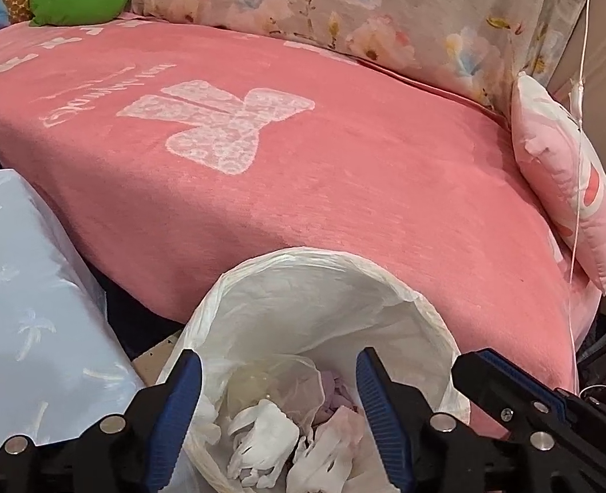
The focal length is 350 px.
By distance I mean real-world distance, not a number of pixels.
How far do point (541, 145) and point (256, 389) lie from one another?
0.562 meters

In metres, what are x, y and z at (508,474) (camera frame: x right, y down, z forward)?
(0.053, 0.055, 0.063)

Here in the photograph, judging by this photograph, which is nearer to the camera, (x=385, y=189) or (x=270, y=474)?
(x=270, y=474)

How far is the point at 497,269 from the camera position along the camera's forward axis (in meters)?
0.378

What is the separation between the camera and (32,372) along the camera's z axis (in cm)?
20.6

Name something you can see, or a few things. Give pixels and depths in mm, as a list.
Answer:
- lined bin (329, 291): 361 mm
- pink blanket-covered sofa (329, 188): 401 mm

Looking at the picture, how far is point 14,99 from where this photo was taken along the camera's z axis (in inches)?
15.88

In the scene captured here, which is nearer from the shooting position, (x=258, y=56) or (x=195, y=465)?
(x=195, y=465)

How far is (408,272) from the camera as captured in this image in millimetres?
338

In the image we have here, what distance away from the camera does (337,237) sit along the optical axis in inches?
13.55

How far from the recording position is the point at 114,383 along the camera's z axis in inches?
8.90

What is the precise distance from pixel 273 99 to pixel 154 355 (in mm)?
440

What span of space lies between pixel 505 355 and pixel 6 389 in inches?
18.82

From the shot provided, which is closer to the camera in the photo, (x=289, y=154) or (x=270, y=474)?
(x=270, y=474)

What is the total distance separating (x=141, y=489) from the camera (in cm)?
6.0

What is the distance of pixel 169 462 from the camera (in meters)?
0.078

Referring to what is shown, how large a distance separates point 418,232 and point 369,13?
0.658m

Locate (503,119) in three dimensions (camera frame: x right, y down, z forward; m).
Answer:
(0.527, -0.337, 0.773)
